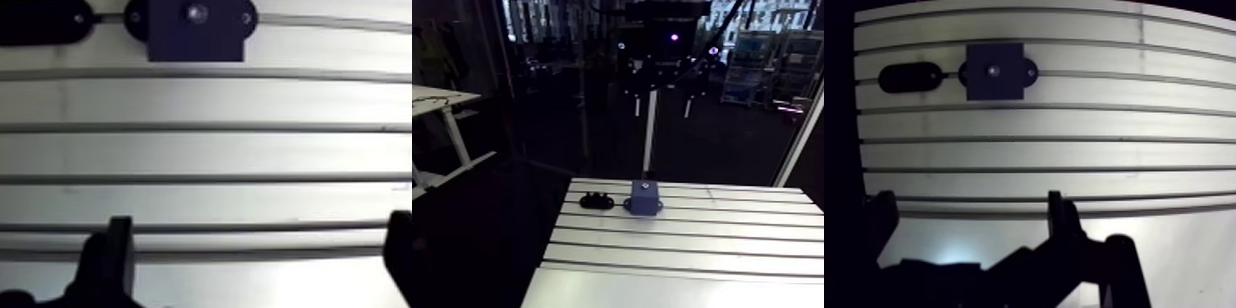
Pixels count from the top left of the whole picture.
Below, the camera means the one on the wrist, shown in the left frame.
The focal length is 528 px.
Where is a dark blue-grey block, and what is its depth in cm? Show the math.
Location: (196, 32)
Endpoints: (149, 14), (241, 14)
Apparent size = 241 - 149 = 92 px
Real size: about 7.1 cm
Distance from the camera = focal length * real size / apparent size = 528 * 7.1 / 92 = 40.7 cm
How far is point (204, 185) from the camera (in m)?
0.497
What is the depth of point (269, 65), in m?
0.471
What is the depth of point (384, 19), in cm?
46.0
